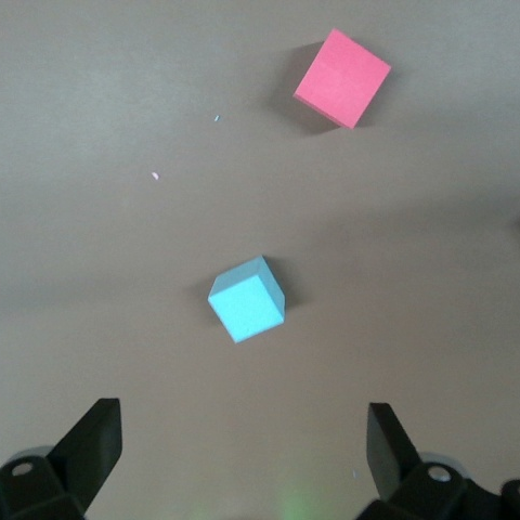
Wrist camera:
(1) Which word, left or right, makes 'the pink foam cube at (346, 75) is not to the ___ of the gripper' false from the camera's view?
1) right
2) left
Solution: 1
(2) If the arm must stay on the far side of the blue block at (247, 297) from the pink foam cube at (346, 75), which side of the blue block at (247, 297) should it be on, left or right?
1) left
2) right
Solution: 1
